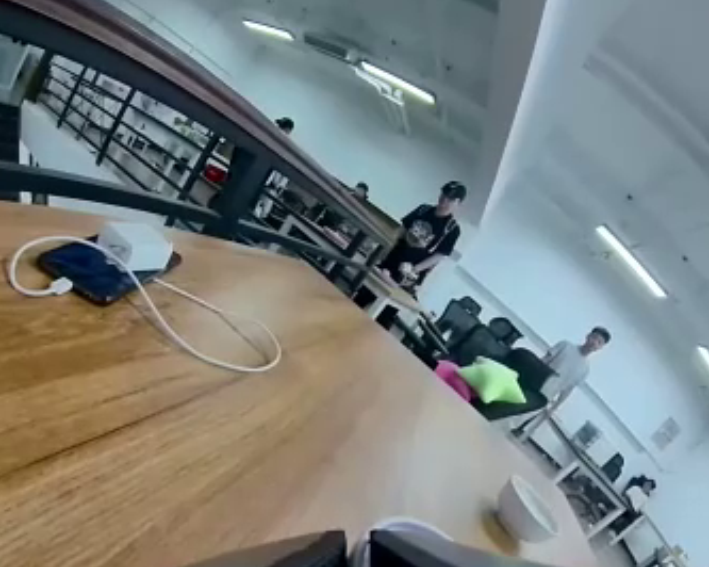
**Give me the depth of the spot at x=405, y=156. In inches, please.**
Roughly 232.1 in from the viewpoint.

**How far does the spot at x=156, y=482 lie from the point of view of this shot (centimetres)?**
Estimated at 12.8 cm.

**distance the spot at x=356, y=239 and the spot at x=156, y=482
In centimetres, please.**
approx 193.5 cm

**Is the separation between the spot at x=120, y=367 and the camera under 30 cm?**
yes

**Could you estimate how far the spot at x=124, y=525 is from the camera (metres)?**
That's 0.097 m.

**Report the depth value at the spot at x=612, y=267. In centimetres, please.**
That's 465.5 cm.

